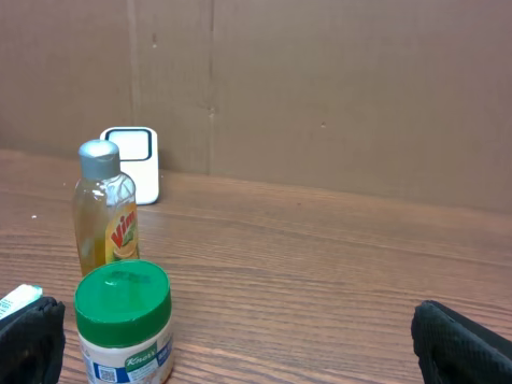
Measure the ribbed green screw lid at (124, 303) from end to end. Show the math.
Real size ≈ 6.2 cm
Edge pixels: (75, 308), (170, 299)
Size in the image = √((170 - 75)² + (308 - 299)²) = 95 px
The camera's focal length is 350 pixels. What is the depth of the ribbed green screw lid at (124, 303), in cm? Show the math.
Depth = focal length × real size / size in the image = 350 × 6.2 / 95 = 22.8 cm
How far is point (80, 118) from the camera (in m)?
0.661
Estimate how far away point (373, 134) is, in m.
0.567
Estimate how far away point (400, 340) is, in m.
0.325
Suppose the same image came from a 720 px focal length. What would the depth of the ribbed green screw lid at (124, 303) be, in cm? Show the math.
Depth = focal length × real size / size in the image = 720 × 6.2 / 95 = 47.0 cm
